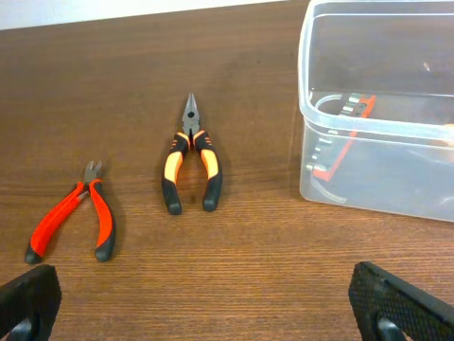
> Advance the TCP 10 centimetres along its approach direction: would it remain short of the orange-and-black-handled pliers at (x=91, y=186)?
yes
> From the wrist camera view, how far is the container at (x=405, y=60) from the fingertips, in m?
0.331 metres.
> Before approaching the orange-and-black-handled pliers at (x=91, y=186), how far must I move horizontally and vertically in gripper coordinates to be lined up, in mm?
Go 105 millimetres to the left and 63 millimetres down.
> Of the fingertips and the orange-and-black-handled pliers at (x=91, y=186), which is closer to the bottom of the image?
The fingertips are closer to the bottom edge than the orange-and-black-handled pliers at (x=91, y=186).
